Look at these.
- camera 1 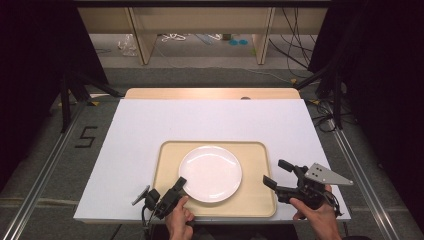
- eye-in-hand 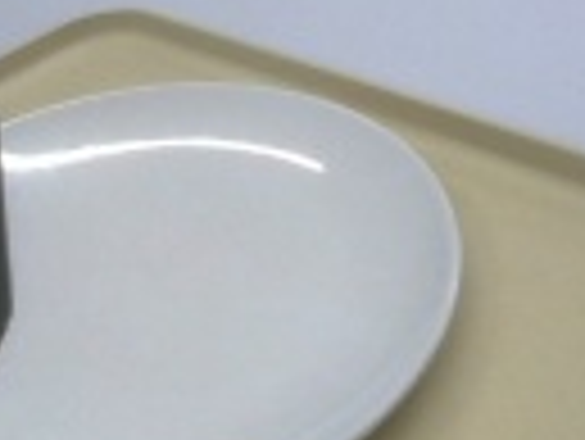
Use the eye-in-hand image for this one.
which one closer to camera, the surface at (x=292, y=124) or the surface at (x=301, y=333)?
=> surface at (x=301, y=333)
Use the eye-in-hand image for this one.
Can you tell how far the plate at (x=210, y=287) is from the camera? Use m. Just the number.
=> 0.311
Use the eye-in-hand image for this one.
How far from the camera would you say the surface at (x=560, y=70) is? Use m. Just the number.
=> 0.377
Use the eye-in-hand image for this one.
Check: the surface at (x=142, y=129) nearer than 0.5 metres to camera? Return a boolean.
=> True
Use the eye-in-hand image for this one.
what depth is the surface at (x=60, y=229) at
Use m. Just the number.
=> 0.344
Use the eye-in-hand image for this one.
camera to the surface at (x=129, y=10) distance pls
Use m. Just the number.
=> 0.452
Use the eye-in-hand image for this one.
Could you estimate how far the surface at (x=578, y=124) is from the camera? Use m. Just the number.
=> 0.350
